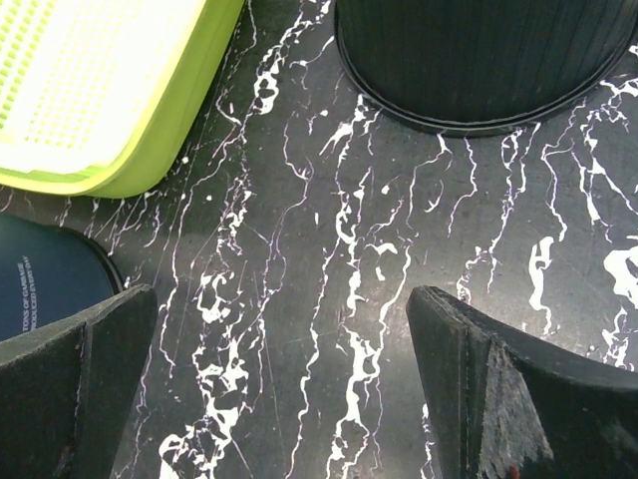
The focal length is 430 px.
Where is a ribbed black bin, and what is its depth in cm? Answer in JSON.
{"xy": [471, 65], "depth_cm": 27.3}
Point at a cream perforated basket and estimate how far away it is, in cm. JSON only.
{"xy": [45, 90], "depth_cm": 46.3}
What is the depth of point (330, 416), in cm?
31.5
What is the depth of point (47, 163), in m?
0.308
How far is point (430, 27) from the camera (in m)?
0.255
